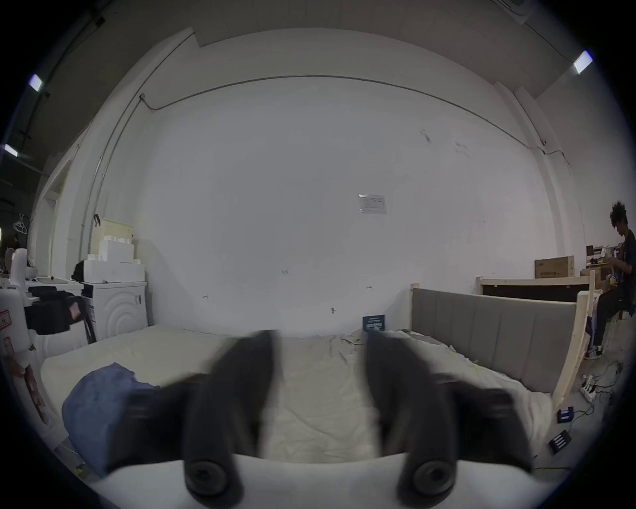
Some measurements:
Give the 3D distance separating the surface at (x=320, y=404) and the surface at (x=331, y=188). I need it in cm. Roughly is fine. 136 cm
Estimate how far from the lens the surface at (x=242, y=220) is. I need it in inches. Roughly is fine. 53 in
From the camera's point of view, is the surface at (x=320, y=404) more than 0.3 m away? yep
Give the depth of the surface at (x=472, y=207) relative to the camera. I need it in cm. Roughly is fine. 146 cm
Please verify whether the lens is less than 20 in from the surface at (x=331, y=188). nope
